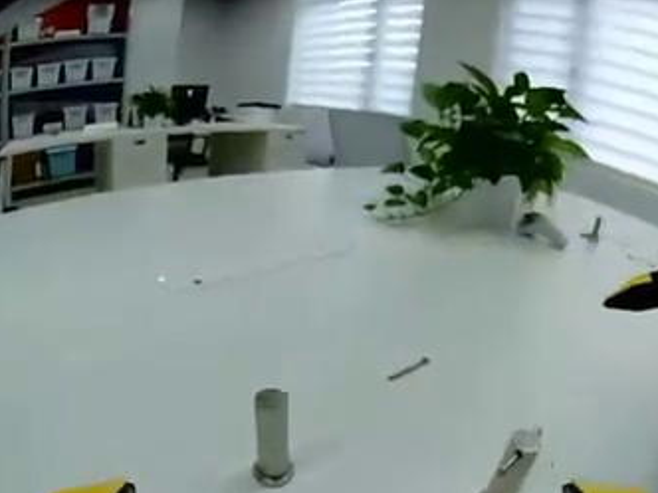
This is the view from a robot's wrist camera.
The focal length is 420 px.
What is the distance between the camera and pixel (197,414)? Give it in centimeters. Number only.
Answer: 28.5
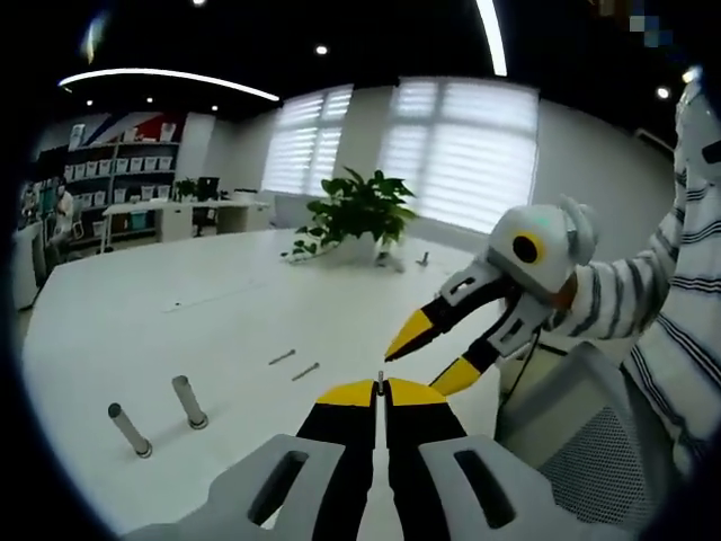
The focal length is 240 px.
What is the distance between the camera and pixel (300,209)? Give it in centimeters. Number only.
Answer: 144.6
